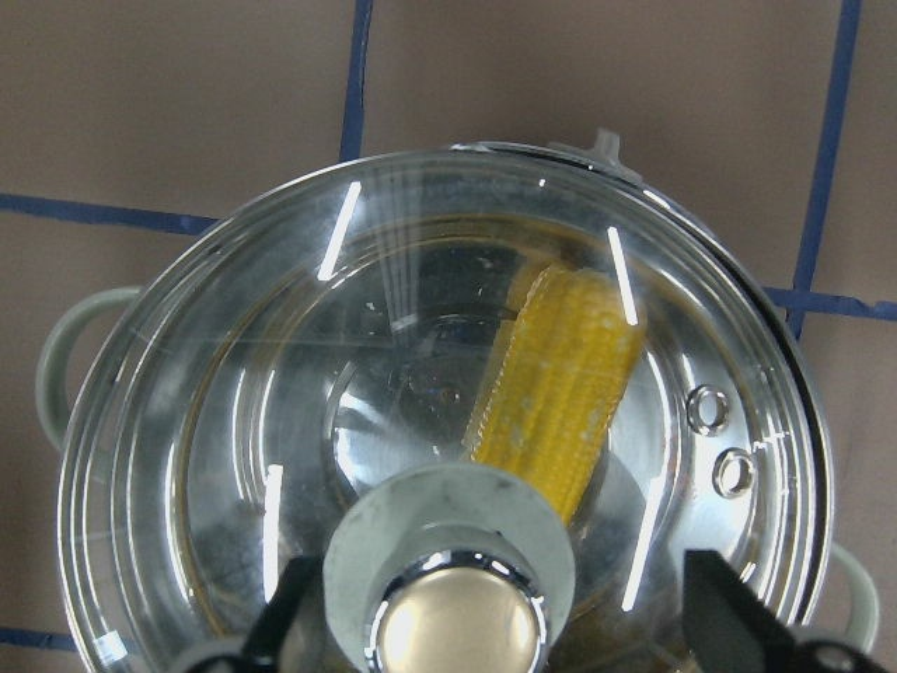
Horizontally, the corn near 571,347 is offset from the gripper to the right.
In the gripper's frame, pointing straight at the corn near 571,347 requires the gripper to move up.
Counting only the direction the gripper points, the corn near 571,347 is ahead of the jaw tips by 91 millimeters.
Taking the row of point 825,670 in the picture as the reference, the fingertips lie above it.
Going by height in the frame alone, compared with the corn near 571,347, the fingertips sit lower.
